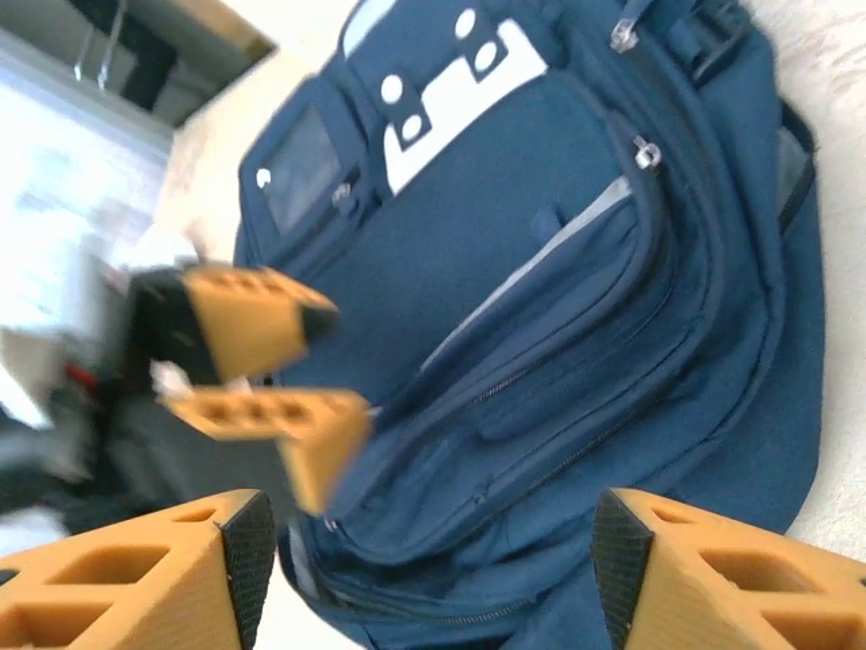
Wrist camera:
[request] Camera distance of the black plastic buckle located at (x=720, y=23)? I need it in cm. Roughly is fine. Use a full sentence.
[reply] From the viewpoint of this photo, the black plastic buckle located at (x=720, y=23) is 23cm away.
[request] I'm teleoperating. How do I nudge the gripper in its own frame to get to the bag located at (x=548, y=202)? I need it in cm. Roughly is fine. Use a full sentence.
[reply] Measured from the fingertips in the gripper frame, the bag located at (x=548, y=202) lies 5cm right, 1cm up and 17cm forward.
[request] Tell me whether the jaws would still fall short of the zip slider located at (x=624, y=37) once pushed 30cm along their axis.
[reply] No
[request] can u tell if the zip slider located at (x=624, y=37) is left or right of gripper
Use a full sentence.
[reply] With respect to the fingers, the zip slider located at (x=624, y=37) is located on the right.
